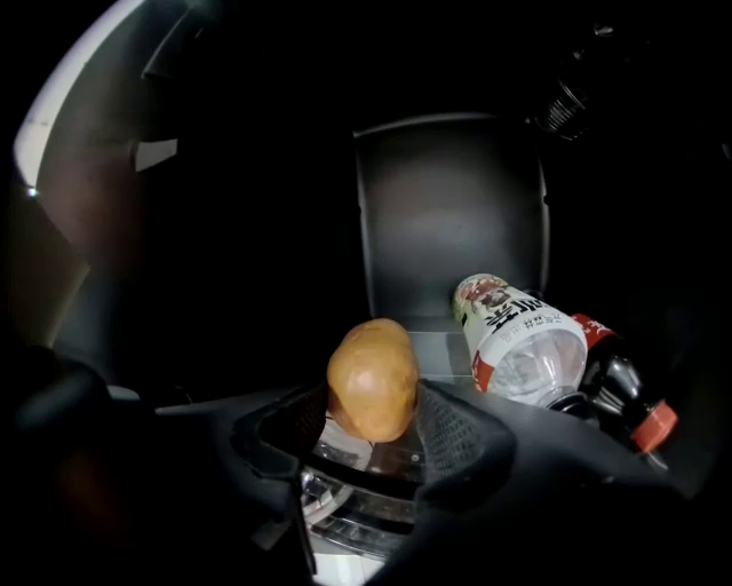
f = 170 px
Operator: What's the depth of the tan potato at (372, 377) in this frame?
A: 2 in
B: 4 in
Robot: B
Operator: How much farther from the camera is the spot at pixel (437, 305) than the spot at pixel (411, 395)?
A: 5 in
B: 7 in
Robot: B
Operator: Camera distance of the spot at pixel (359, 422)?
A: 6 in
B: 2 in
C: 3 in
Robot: C
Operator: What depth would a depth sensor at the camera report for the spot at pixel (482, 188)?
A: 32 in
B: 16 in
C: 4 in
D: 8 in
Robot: D
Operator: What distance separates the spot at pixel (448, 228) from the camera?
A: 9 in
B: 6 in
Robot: A
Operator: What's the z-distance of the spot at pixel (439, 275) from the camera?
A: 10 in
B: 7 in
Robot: A
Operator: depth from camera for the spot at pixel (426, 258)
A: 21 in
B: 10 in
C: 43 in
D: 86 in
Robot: B
